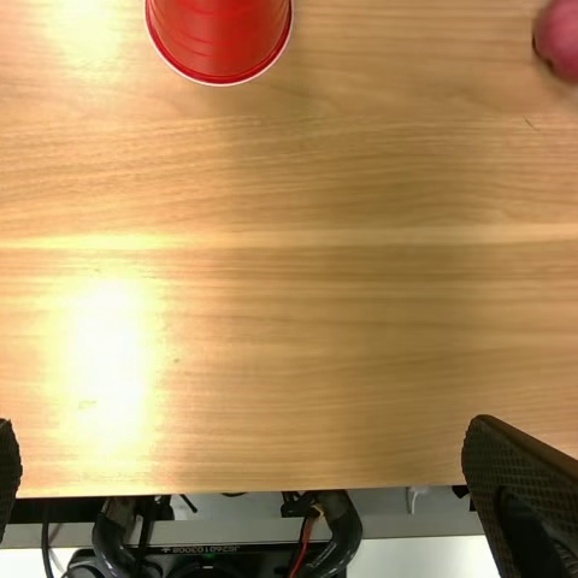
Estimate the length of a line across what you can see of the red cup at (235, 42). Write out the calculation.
Real size ≈ 8.5 cm
Opposite edges: (154, 42), (285, 42)
Apparent size = 285 - 154 = 131 px
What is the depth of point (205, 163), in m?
0.314
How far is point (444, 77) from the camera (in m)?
0.316
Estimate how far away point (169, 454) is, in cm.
33.0
